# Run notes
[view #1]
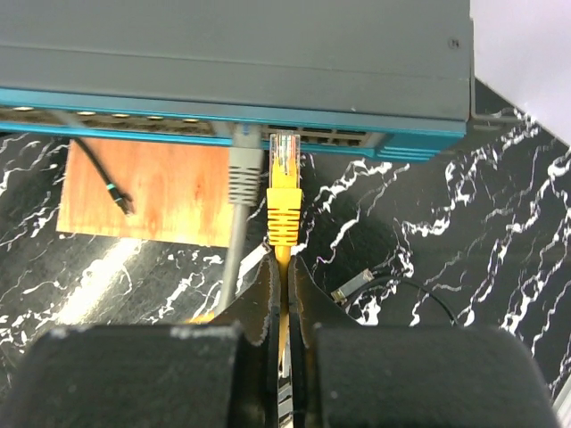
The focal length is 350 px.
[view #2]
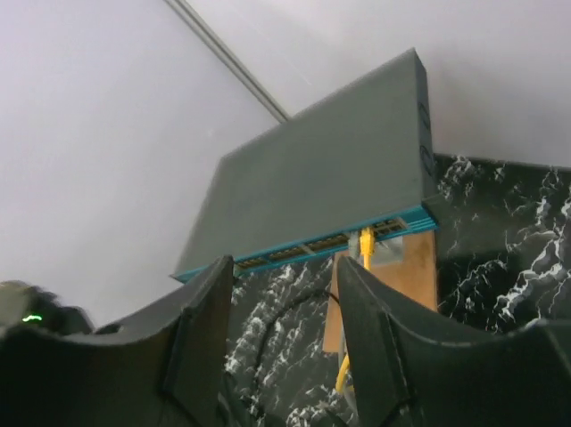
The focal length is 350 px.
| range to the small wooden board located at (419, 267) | 651 millimeters. |
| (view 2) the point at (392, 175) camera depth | 381 millimeters. |
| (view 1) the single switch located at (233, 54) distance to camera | 127 millimeters. |
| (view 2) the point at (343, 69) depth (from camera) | 720 millimeters. |
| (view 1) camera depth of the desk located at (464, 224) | 461 millimeters. |
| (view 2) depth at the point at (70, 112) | 801 millimeters. |
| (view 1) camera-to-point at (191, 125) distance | 147 millimeters. |
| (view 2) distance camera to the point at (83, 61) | 790 millimeters. |
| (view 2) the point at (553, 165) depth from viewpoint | 603 millimeters. |
